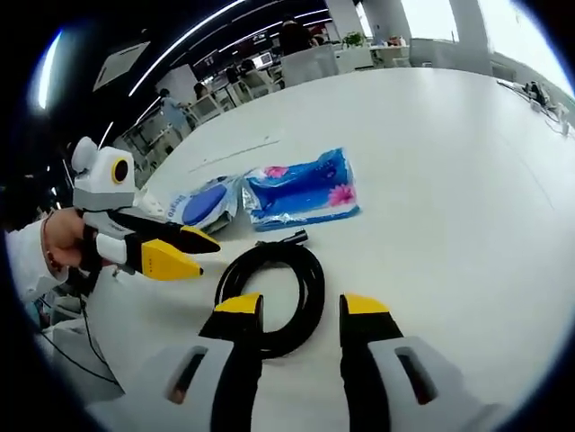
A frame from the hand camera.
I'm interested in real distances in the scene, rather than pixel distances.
Distance between point 390,330 and point 229,89 please
about 391.4 centimeters
hey which is further back, point 390,330 or point 227,305
point 227,305
Identify whichever of point 229,89 and point 343,216 lies farther from the camera.
point 229,89
What's the camera depth reading for point 375,102?
about 36.9 centimeters
From where this photo was taken, how far away is point 377,148?
about 25.0 centimeters
Looking at this photo, what's the depth of point 296,82?
about 124.9 centimeters
